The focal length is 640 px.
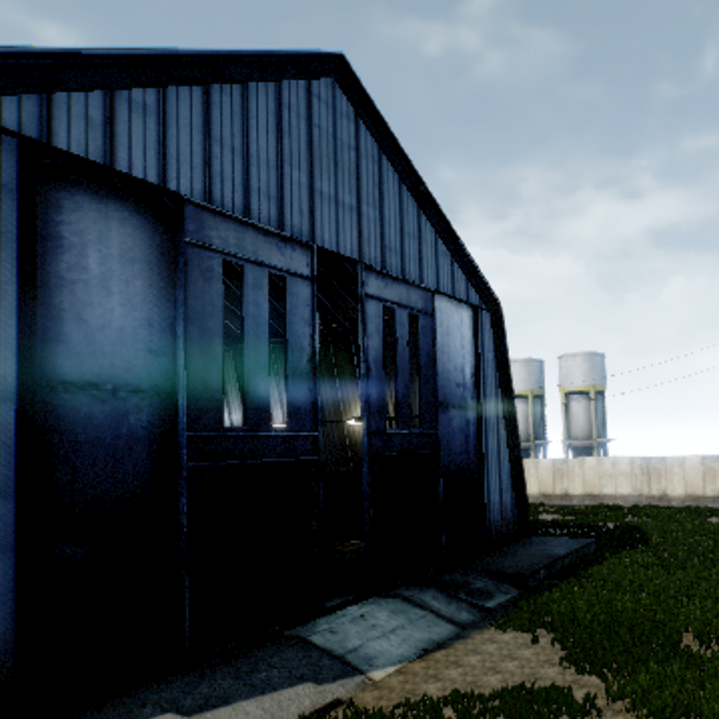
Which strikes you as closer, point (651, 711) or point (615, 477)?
point (651, 711)

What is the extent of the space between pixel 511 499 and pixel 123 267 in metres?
20.7

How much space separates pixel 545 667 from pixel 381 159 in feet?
55.6

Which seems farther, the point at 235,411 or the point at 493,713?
the point at 235,411

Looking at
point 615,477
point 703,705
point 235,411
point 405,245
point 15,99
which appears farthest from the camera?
point 615,477

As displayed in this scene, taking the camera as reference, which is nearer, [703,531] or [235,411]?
[703,531]

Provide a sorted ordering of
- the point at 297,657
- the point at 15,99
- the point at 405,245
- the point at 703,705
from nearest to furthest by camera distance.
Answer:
1. the point at 703,705
2. the point at 15,99
3. the point at 297,657
4. the point at 405,245

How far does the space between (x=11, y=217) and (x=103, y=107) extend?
132 inches

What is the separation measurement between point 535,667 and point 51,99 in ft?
51.9

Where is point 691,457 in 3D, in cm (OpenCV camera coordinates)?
(2374, 698, 4283)

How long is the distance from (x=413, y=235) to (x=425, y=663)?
49.4 feet

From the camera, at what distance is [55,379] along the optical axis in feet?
43.8

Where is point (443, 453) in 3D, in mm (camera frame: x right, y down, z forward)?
(3357, 3672, 24354)

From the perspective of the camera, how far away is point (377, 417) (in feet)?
68.3

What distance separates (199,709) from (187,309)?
8401mm

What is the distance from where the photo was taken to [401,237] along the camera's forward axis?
23.4 m

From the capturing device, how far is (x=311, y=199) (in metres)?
19.5

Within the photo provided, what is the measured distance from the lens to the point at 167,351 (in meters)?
15.5

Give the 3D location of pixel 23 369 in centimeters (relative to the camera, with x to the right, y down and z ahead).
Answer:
(-591, 23, 1220)

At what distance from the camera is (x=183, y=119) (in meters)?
16.0

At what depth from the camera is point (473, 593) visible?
20.2 metres

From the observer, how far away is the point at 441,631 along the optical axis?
56.6ft

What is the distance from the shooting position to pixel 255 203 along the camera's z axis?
17.6 metres
